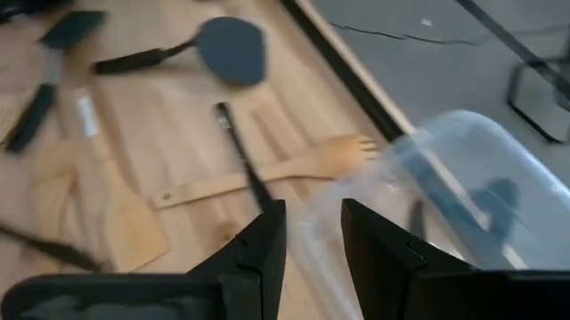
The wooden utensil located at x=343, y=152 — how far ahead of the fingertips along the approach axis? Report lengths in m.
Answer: Still 0.261 meters.
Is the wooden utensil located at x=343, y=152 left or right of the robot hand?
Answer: Right, I think.
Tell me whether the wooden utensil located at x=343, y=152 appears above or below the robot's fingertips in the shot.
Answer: The wooden utensil located at x=343, y=152 appears above the robot's fingertips in the shot.
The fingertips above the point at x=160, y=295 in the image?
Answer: Yes.
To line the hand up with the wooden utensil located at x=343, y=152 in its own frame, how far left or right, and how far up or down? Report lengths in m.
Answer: Move 0.058 meters to the right and 0.067 meters down.
